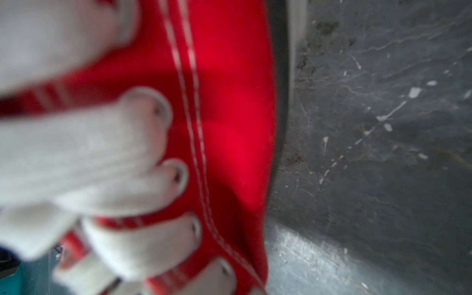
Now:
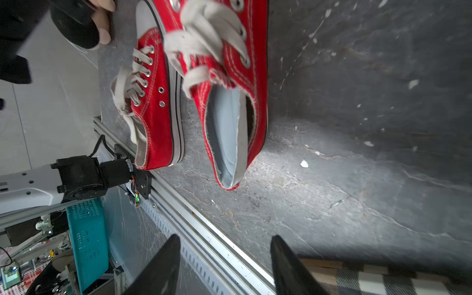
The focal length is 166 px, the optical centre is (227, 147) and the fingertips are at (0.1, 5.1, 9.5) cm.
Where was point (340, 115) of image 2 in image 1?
[430, 255]
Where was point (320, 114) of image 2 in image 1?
[393, 243]
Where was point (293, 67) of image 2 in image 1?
[345, 156]
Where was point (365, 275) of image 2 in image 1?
out of view
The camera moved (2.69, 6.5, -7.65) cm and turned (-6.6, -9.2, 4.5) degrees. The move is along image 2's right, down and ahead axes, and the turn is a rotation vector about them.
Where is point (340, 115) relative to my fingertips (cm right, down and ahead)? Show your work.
Same point in image 1: (430, 255)
Lens distortion: small
Corrected for the turn = (430, 255) rotated by (6.6, 9.2, -4.5) degrees = (503, 233)
Disparity in x = 503 - 340 = 163 px
Pixels from centre = 503 - 227 = 276 px
Depth = (focal length * move right - pixels from centre * move ahead) / disparity = (166 * 2.69 - 276 * (-7.65)) / 163 = (446.54 - (-2111.4)) / 163 = 2557.94 / 163 = 15.7 cm
Right of the camera ~ 10.8 cm
Down from the camera ~ -2.9 cm
Offset = (right, down, depth) - fingertips = (10.8, -2.9, 15.7) - (0.1, 5.1, 9.5) = (10.7, -8.0, 6.2) cm
Would the fingertips close on that exact spot? no
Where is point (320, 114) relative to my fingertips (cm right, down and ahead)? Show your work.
Same point in image 1: (393, 243)
Lens distortion: small
Corrected for the turn = (393, 243) rotated by (6.6, 9.2, -4.5) degrees = (452, 219)
Disparity in x = 452 - 320 = 132 px
Pixels from centre = 452 - 227 = 225 px
Depth = (focal length * move right - pixels from centre * move ahead) / disparity = (166 * 2.69 - 225 * (-7.65)) / 132 = (446.54 - (-1721.25)) / 132 = 2167.79 / 132 = 16.4 cm
Right of the camera ~ 9.2 cm
Down from the camera ~ -3.0 cm
Offset = (right, down, depth) - fingertips = (9.2, -3.0, 16.4) - (0.1, 5.1, 9.5) = (9.1, -8.1, 6.9) cm
Would the fingertips close on that exact spot? no
